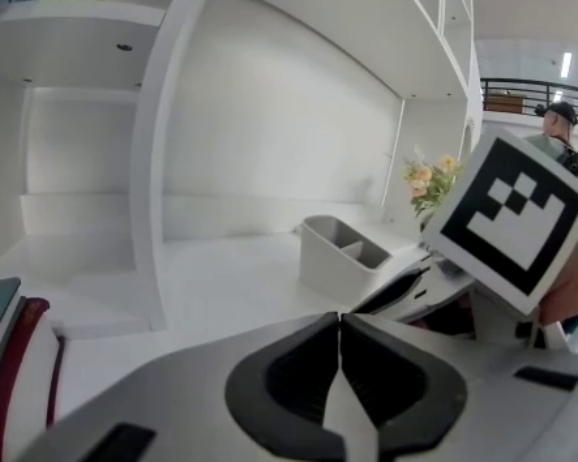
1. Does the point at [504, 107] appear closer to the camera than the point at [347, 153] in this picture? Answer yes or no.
no
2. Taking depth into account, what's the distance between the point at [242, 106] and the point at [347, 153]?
32.6cm
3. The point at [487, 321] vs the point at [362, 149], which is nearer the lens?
the point at [487, 321]
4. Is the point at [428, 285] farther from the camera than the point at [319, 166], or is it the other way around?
the point at [319, 166]
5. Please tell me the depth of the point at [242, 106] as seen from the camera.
36.1cm
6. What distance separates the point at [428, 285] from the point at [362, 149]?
56.8cm
